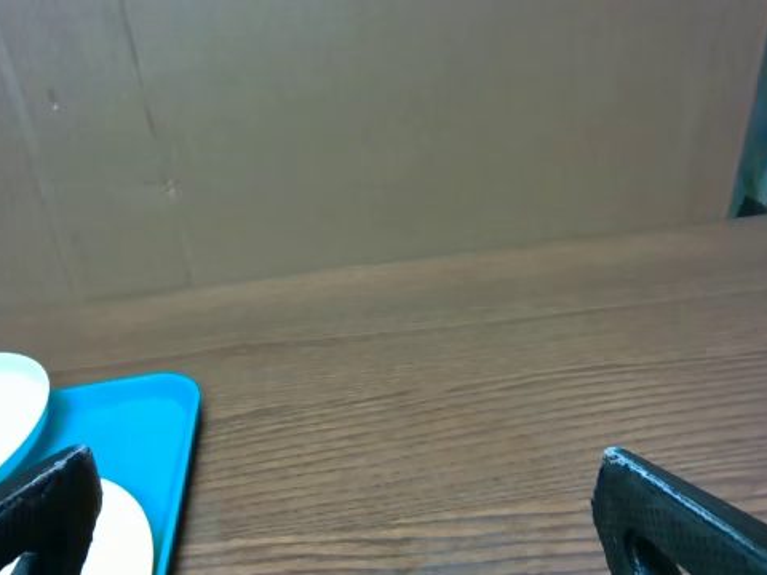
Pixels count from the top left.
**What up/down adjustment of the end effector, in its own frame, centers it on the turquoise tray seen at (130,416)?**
Down 0.200 m.

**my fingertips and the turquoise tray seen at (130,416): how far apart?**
0.375 m.

